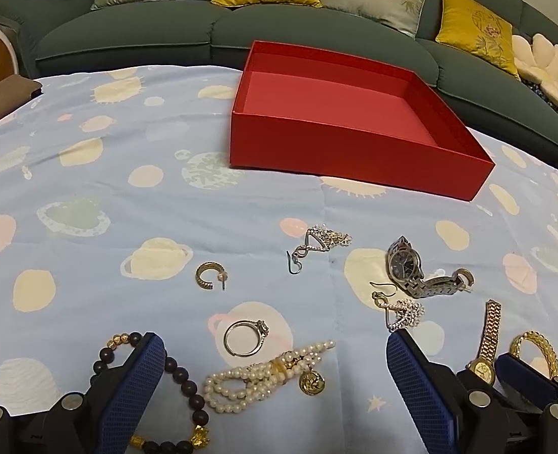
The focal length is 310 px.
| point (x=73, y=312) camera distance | 15.0 cm |
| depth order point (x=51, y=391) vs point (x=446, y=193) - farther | point (x=446, y=193) |
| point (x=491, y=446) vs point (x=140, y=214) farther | point (x=140, y=214) |
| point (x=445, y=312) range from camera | 18.4 cm |
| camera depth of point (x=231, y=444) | 11.9 cm |
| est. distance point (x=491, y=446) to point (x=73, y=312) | 20.0 cm |
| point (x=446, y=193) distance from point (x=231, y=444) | 27.1 cm |
